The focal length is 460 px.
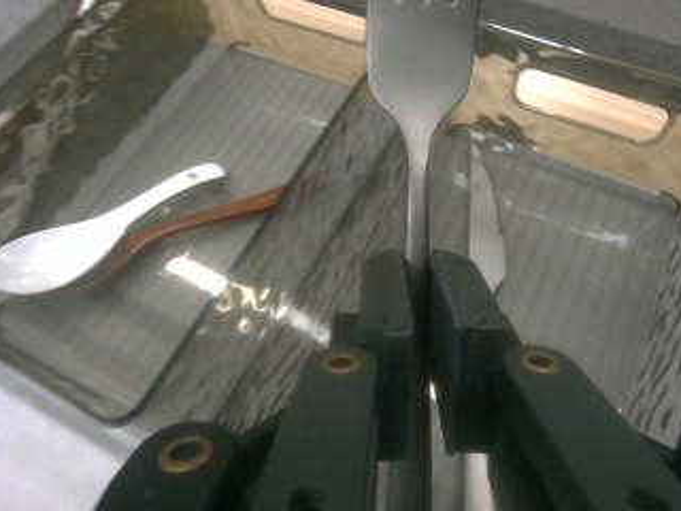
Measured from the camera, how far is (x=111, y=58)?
0.294m

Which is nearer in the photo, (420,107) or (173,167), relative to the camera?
(420,107)

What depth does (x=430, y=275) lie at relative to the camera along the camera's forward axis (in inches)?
3.66

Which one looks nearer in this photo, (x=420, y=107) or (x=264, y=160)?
(x=420, y=107)

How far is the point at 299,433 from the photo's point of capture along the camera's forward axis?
5.6 cm

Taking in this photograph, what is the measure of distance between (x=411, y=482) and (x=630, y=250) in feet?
0.770

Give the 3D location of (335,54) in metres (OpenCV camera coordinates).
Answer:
(-0.003, -0.141, 0.324)

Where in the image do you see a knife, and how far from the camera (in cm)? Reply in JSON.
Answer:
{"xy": [488, 226], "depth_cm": 26.2}

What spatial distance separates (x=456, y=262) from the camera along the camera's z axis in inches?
3.66

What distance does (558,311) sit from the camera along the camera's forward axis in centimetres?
24.2

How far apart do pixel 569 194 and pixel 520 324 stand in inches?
3.63

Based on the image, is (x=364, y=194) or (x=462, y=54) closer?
(x=462, y=54)

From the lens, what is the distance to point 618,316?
237 mm

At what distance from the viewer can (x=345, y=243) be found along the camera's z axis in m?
0.211

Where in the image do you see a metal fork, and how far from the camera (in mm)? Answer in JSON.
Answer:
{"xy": [418, 64], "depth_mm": 108}

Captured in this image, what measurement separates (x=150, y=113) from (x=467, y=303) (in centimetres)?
31.6

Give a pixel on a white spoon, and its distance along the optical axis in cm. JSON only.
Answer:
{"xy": [84, 250], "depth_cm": 26.5}

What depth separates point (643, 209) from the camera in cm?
26.4

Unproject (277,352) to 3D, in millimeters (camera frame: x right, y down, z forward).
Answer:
(-25, 39, 188)

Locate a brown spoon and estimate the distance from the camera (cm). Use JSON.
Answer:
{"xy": [211, 220], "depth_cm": 27.9}

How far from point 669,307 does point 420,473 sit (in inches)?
7.96
